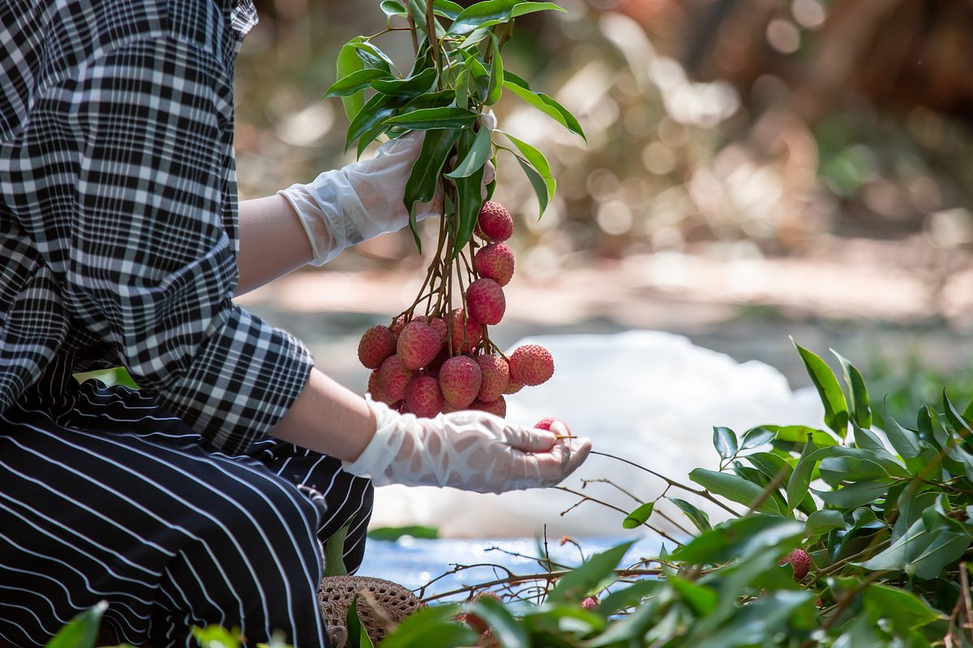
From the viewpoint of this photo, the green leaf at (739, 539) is 1.00 meters away.
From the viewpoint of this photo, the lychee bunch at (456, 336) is 1.45 meters away.
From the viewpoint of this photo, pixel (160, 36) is 1.20 meters away.
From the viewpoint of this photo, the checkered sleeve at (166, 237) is 1.21 meters away.
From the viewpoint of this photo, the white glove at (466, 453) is 1.38 meters away.
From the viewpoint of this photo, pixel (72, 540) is 1.27 meters away.
